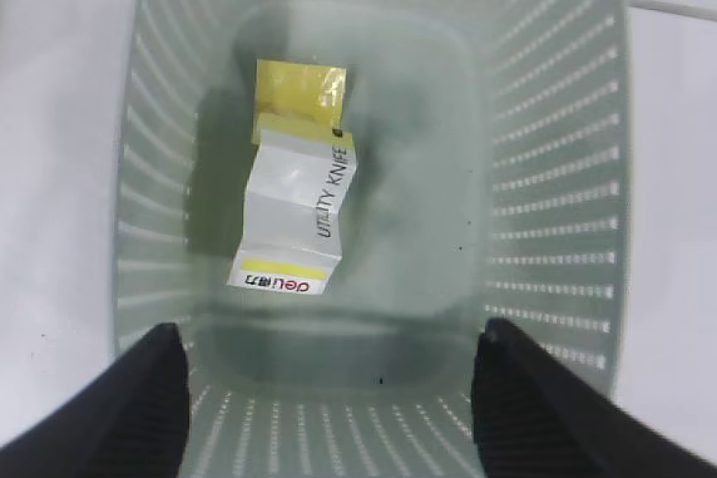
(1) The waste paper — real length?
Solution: Approx. 9.3 centimeters.
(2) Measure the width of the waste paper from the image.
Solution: Approx. 3.8 centimeters.
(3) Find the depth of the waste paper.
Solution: Approx. 22.8 centimeters.
